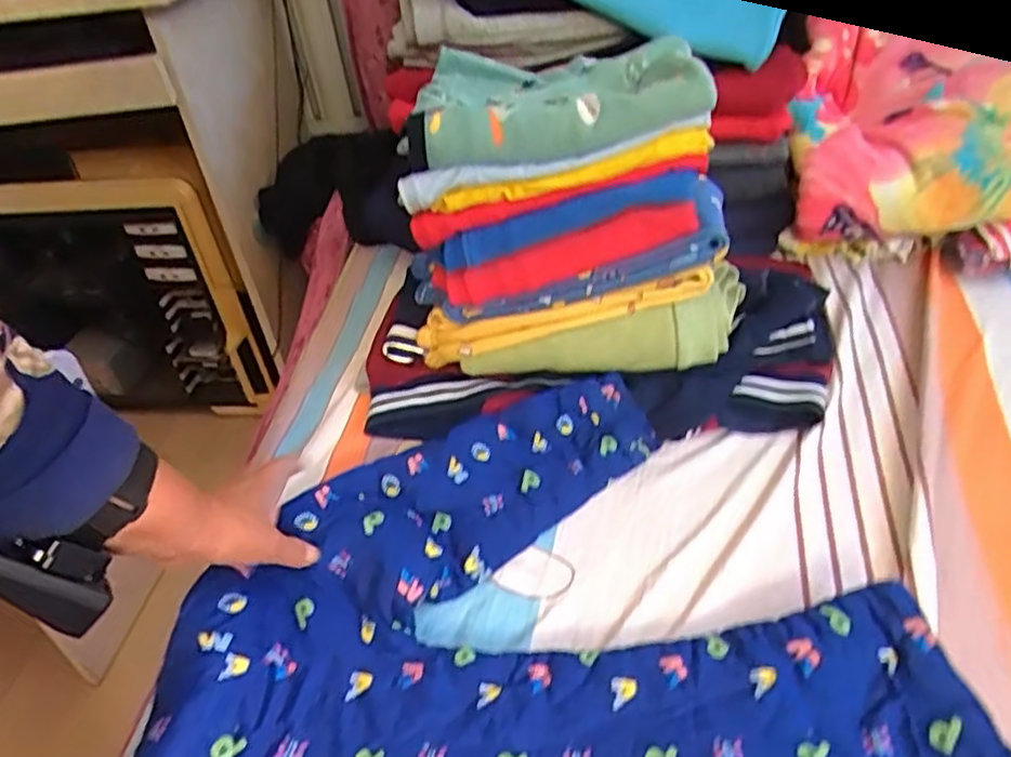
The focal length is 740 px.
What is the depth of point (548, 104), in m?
0.684
